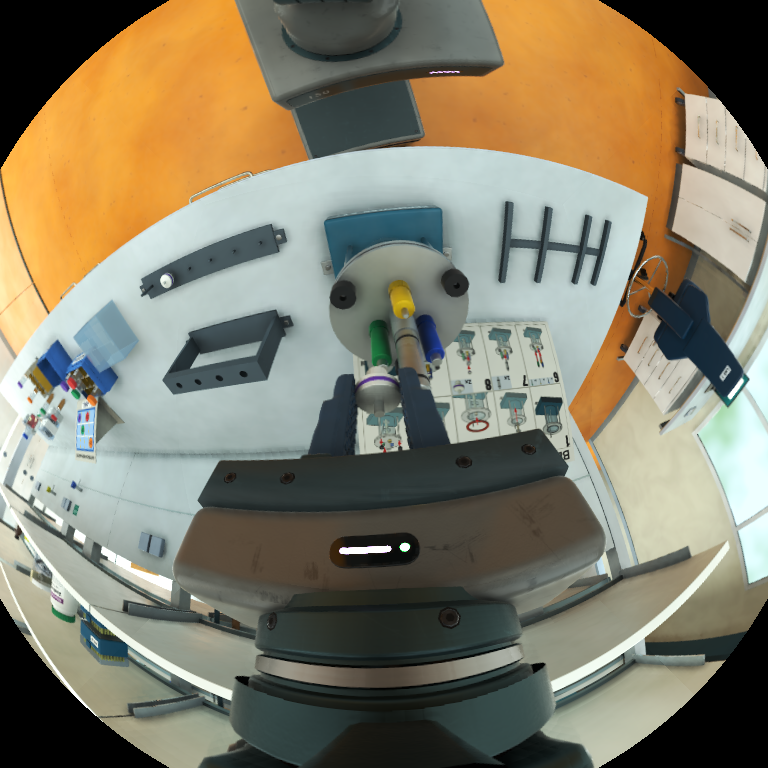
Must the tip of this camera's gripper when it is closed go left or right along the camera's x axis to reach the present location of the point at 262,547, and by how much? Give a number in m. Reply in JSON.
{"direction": "left", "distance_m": 0.024}

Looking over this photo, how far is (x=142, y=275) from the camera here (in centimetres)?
33.7

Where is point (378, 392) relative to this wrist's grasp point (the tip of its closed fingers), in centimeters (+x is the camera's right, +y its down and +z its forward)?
(0.1, 0.4, -1.7)

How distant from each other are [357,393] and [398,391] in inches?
0.91

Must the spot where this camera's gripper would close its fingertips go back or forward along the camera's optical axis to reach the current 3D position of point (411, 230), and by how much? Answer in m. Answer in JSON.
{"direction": "forward", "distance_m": 0.169}

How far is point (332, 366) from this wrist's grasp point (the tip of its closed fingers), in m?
0.410

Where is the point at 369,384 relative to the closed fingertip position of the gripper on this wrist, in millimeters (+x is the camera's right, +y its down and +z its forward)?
(-4, 0, -19)

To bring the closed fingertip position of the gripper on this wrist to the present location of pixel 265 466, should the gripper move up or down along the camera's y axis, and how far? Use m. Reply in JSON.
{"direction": "down", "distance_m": 0.025}

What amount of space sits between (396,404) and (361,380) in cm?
2.5

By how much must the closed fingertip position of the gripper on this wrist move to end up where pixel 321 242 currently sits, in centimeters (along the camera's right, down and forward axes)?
(-9.4, -22.2, 20.3)

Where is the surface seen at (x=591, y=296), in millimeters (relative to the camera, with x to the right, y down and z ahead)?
(470, -198, 449)

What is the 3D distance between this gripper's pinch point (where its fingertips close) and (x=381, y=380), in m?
0.019

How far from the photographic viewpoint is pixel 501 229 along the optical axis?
0.360m

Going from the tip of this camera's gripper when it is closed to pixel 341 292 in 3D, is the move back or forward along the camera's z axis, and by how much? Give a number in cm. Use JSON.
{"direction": "forward", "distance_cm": 6.5}

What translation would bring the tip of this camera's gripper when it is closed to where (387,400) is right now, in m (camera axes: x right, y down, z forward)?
(0.006, 0.009, -0.013)

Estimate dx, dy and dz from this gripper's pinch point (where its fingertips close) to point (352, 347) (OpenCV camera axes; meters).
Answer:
(-0.032, -0.042, 0.136)

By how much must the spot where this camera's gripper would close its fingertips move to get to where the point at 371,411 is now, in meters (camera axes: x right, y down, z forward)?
(-0.004, 0.016, -0.005)

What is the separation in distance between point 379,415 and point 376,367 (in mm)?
32

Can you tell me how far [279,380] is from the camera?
0.575m

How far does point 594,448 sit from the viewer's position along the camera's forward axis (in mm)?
2942
